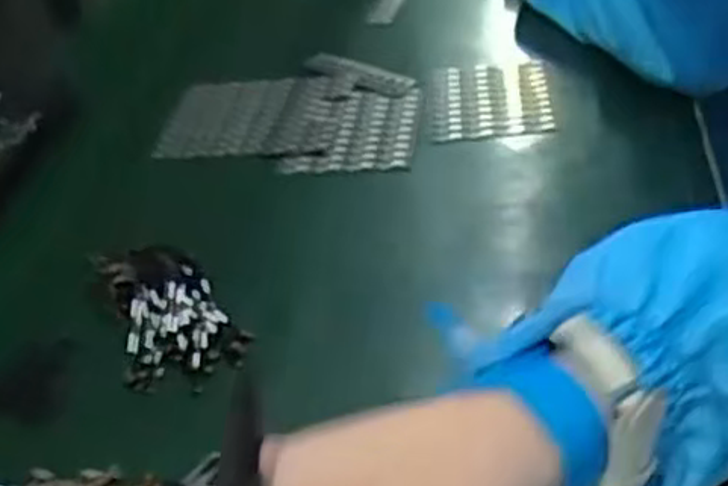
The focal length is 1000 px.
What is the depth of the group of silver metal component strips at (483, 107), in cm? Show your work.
Edge pixels: (426, 107), (551, 95)
Real size ~ 8.5 cm
Size in pixels = sqrt((551 - 426)**2 + (107 - 95)**2) = 126 px
Distance = focal length * real size / size in pixels = 1000 * 8.5 / 126 = 67.5 cm
